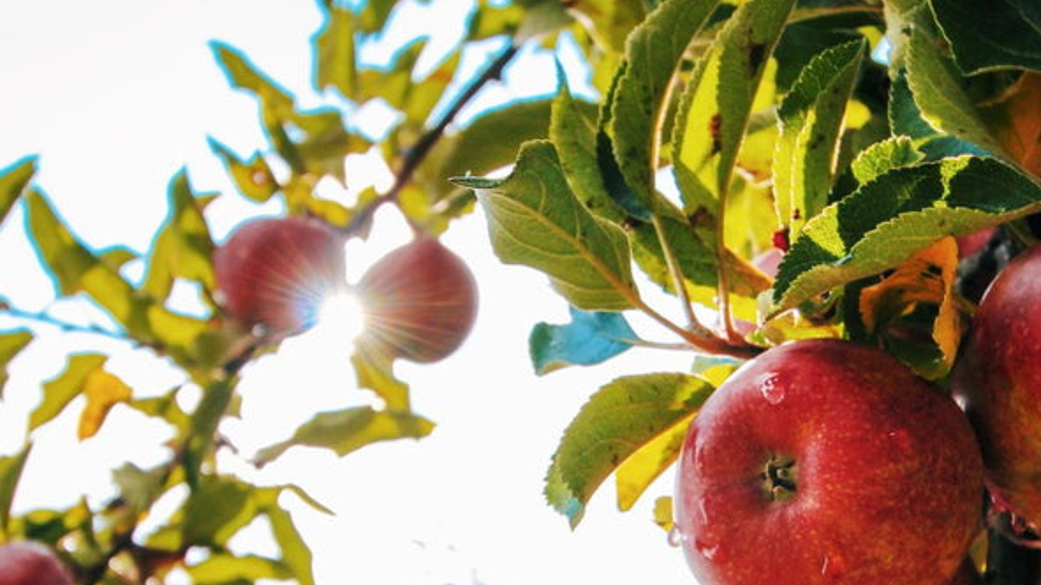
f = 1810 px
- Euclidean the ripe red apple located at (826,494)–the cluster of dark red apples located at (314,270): 57.8 centimetres
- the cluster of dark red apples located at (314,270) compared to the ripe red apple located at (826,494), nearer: The ripe red apple
